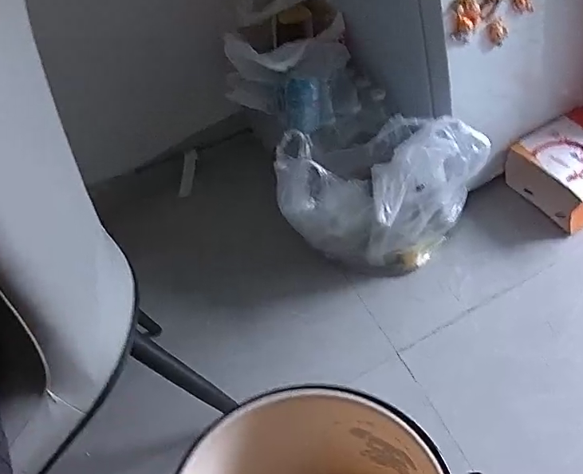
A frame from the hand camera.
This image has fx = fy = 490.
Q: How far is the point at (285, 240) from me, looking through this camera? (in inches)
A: 41.5 in
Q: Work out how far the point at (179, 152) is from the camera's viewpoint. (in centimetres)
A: 132.2 cm
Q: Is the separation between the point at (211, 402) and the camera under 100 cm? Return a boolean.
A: true
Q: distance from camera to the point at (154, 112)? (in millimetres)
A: 1210 mm
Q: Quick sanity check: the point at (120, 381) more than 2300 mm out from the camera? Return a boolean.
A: false
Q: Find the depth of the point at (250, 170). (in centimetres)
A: 124.0 cm
